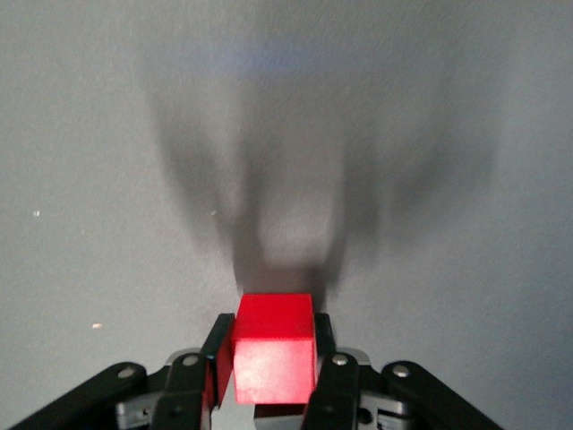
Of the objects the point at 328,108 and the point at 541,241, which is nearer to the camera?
the point at 328,108

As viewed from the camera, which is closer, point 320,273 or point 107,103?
point 107,103

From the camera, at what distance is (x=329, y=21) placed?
12.4cm

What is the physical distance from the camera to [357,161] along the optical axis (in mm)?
144

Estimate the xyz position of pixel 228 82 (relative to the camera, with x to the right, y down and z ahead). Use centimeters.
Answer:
(-2.3, -5.1, 13.2)

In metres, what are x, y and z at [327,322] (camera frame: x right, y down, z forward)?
(0.016, 0.046, 0.149)

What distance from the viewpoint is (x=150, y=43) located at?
127 millimetres

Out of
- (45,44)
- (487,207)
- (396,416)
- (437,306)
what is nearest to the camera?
(396,416)

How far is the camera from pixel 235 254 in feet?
0.526

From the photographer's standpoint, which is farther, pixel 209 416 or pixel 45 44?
pixel 45 44

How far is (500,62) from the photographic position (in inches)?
5.07

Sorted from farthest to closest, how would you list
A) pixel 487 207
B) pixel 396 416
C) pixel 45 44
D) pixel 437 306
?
pixel 437 306
pixel 487 207
pixel 45 44
pixel 396 416

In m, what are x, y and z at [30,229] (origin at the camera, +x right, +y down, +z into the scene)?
(-0.117, 0.006, 0.156)

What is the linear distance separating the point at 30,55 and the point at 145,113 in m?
0.045

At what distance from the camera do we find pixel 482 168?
0.474ft

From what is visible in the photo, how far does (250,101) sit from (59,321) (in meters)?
0.147

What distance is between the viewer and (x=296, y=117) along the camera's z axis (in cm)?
13.7

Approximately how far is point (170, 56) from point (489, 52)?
4.67 inches

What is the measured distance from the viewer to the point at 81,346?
0.596ft

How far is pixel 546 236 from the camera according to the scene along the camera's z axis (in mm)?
156

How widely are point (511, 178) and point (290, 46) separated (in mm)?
107

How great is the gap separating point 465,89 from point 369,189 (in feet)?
0.173

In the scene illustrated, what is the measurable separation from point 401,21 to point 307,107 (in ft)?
0.147
